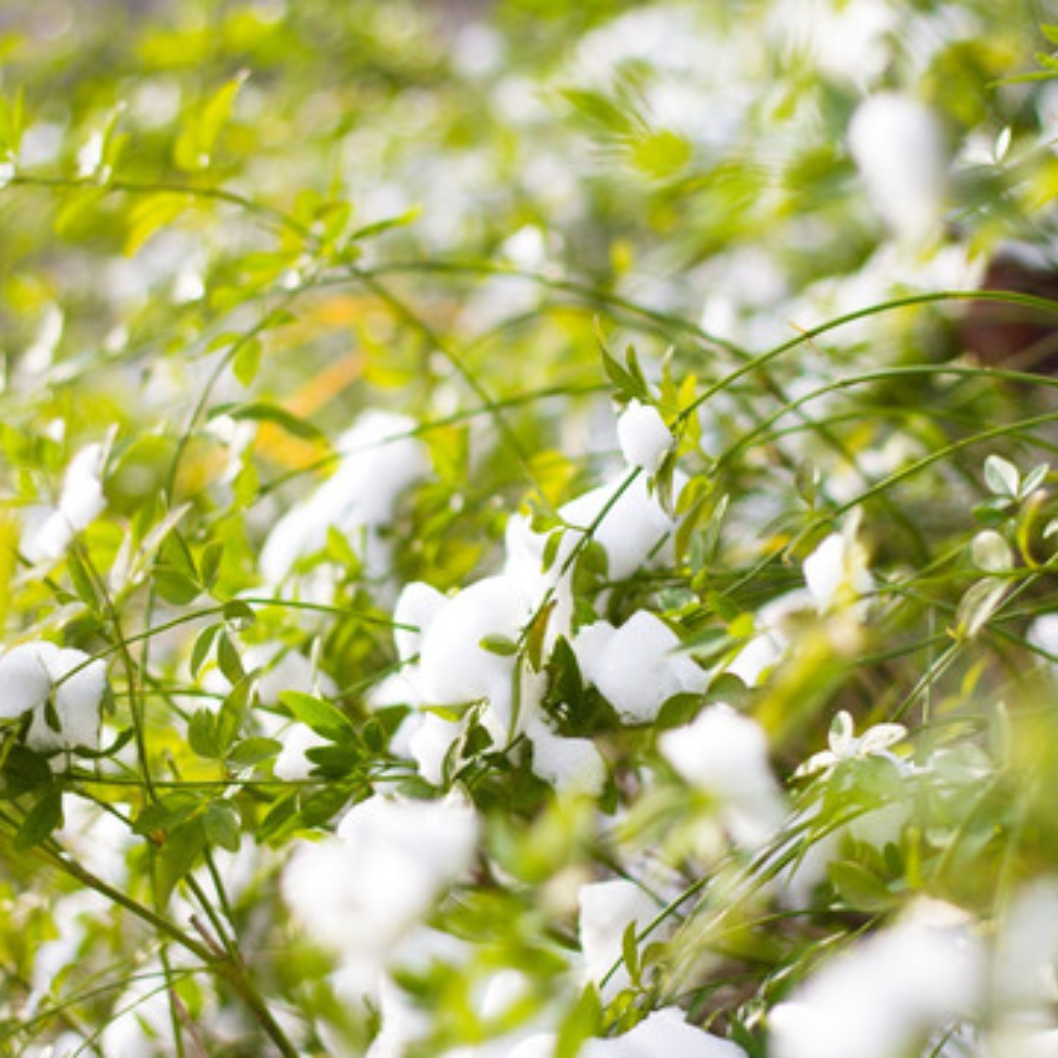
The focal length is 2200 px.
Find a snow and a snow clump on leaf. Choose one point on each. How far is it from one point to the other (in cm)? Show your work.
Snow: pixel (16, 695), depth ≈ 53.4 cm
Snow clump on leaf: pixel (377, 874), depth ≈ 41.6 cm
Gap across the image ≈ 9.6 cm
Depth gap = 53.4 − 41.6 = 11.8 cm
Distance = √(gap across the image² + depth gap²) = √(9.6² + 11.8²) = 15.2 cm
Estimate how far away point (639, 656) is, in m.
0.52
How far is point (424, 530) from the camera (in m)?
0.69
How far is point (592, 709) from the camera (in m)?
0.53
